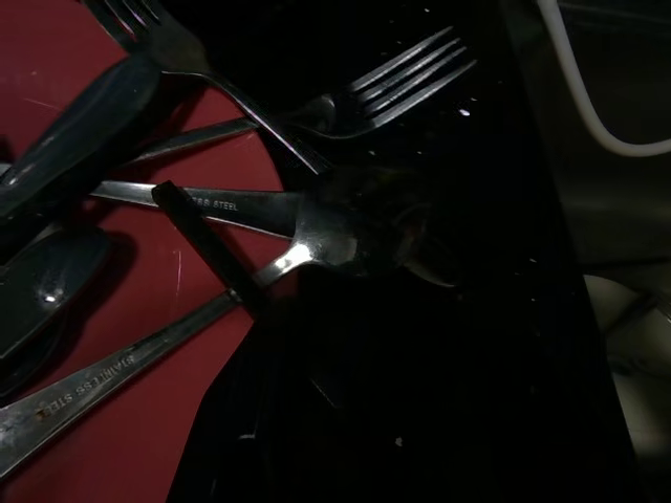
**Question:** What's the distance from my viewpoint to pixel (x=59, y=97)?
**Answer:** Around 6 inches

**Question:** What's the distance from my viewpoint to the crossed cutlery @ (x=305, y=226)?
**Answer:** Around 5 inches

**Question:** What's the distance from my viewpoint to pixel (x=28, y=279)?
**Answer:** Around 5 inches

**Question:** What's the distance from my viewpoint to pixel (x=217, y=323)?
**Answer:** Around 4 inches

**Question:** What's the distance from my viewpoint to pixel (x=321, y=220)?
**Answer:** Around 5 inches

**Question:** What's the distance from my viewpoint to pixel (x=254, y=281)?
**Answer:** Around 4 inches

